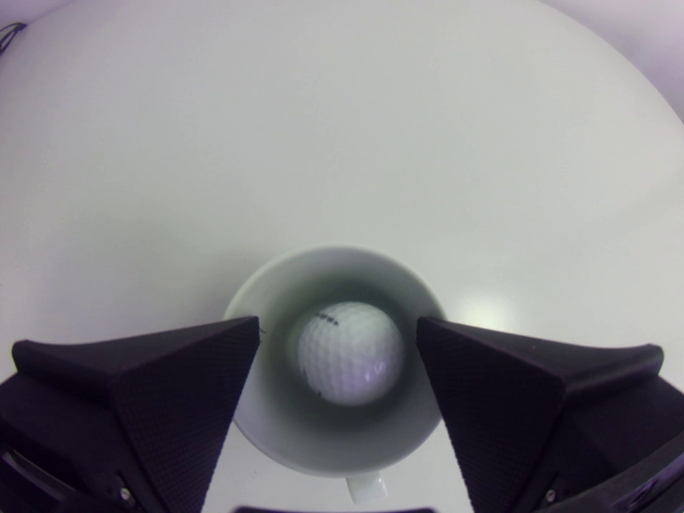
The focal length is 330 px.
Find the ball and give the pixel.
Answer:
[349, 353]

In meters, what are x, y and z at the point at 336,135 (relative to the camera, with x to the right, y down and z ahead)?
(-0.004, -0.092, 0.236)

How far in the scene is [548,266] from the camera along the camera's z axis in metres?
0.214

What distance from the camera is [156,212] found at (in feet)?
0.715

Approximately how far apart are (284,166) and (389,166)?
3.00 inches

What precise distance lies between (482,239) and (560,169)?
116 millimetres

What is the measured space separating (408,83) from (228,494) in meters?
0.352

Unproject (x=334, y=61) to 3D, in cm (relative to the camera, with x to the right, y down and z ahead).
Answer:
(-0.7, -17.6, 25.8)

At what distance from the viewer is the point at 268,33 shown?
269 millimetres

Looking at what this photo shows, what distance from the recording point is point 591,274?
0.213 meters

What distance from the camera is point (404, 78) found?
0.835ft

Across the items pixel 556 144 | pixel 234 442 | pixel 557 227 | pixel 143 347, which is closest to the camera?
pixel 143 347

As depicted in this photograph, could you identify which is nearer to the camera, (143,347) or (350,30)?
(143,347)

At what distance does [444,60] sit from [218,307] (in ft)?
0.960

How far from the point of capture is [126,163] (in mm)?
229

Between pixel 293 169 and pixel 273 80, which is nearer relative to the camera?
pixel 293 169

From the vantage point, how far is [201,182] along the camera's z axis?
0.225m

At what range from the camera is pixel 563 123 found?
0.251 metres
